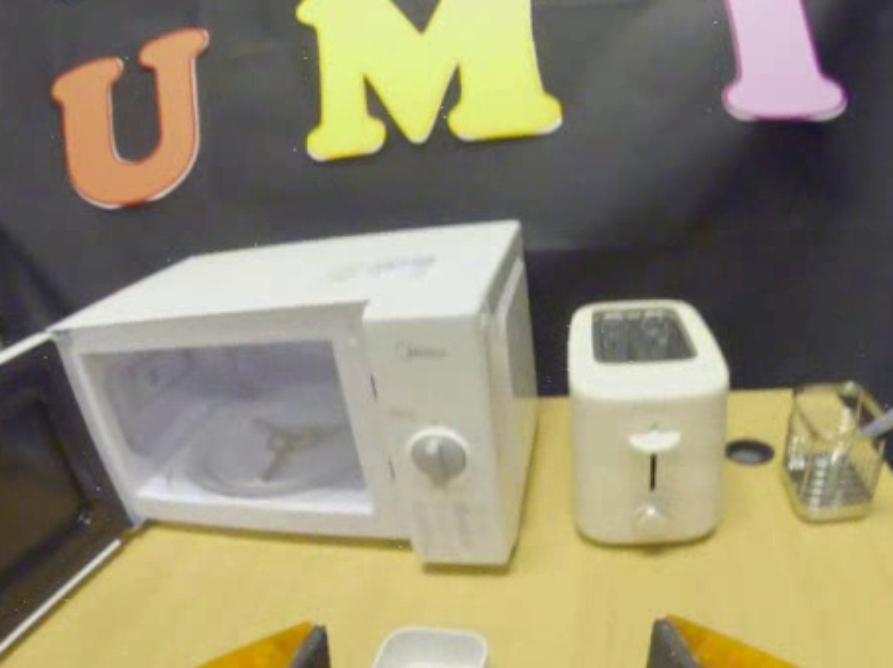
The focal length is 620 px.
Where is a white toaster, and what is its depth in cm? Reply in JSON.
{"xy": [647, 379], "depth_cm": 46.3}
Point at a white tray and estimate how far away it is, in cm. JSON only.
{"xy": [428, 665], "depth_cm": 39.3}
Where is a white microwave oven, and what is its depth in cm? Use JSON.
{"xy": [288, 395], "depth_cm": 68.7}
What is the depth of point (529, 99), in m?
0.738
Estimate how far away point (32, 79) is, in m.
0.799
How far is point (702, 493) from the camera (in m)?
0.473
